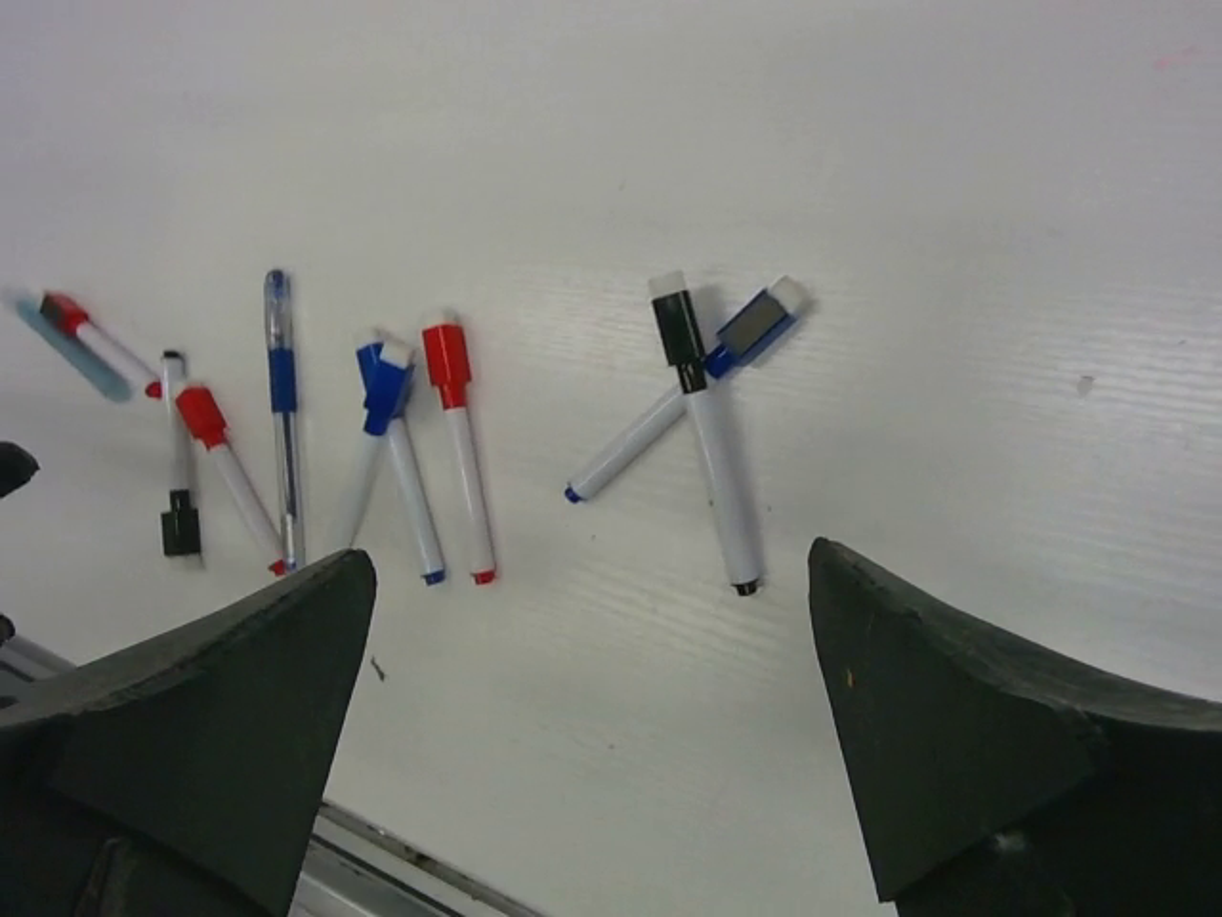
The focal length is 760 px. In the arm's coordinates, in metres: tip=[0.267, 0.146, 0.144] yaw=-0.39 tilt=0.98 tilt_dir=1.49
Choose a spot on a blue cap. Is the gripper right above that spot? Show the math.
Blue cap: at (760, 325)
Where the gripper would land: (748, 530)
Gap right in the picture ≈ 0.009 m
Gap up in the picture ≈ 0.067 m
Picture right, in the arm's axes = (cos(yaw), sin(yaw)) = (cos(-0.39), sin(-0.39)) = (0.925, -0.380)
Picture up, in the arm's axes = (-sin(yaw), cos(yaw)) = (0.380, 0.925)
Move = gap right · picture right + gap up · picture up = 0.009 · (0.925, -0.380) + 0.067 · (0.380, 0.925) = (0.034, 0.059) m
Goal = tip + move = (0.267, 0.146) + (0.034, 0.059) = (0.301, 0.205) m
Length of the move = √(0.034² + 0.059²) = 0.068 m
Lined up (within 0.02 m)? 0.068 ≥ 0.02, so no
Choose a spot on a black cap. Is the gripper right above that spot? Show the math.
Black cap: at (673, 321)
Where the gripper would land: (748, 530)
Gap right in the picture ≈ -0.018 m
Gap up in the picture ≈ 0.070 m
Picture right, in the arm's axes = (cos(yaw), sin(yaw)) = (cos(-0.39), sin(-0.39)) = (0.925, -0.380)
Picture up, in the arm's axes = (-sin(yaw), cos(yaw)) = (0.380, 0.925)
Move = gap right · picture right + gap up · picture up = -0.018 · (0.925, -0.380) + 0.070 · (0.380, 0.925) = (0.010, 0.072) m
Goal = tip + move = (0.267, 0.146) + (0.010, 0.072) = (0.277, 0.218) m
Length of the move = √(0.010² + 0.072²) = 0.073 m
Lined up (within 0.02 m)? 0.073 ≥ 0.02, so no
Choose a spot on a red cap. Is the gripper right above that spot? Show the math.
Red cap: at (443, 360)
Where the gripper would land: (748, 530)
Gap right in the picture ≈ -0.117 m
Gap up in the picture ≈ 0.067 m
Picture right, in the arm's axes = (cos(yaw), sin(yaw)) = (cos(-0.39), sin(-0.39)) = (0.925, -0.380)
Picture up, in the arm's axes = (-sin(yaw), cos(yaw)) = (0.380, 0.925)
Move = gap right · picture right + gap up · picture up = -0.117 · (0.925, -0.380) + 0.067 · (0.380, 0.925) = (-0.083, 0.106) m
Goal = tip + move = (0.267, 0.146) + (-0.083, 0.106) = (0.184, 0.252) m
Length of the move = √((-0.083)² + 0.106²) = 0.135 m
Lined up (within 0.02 m)? 0.135 ≥ 0.02, so no
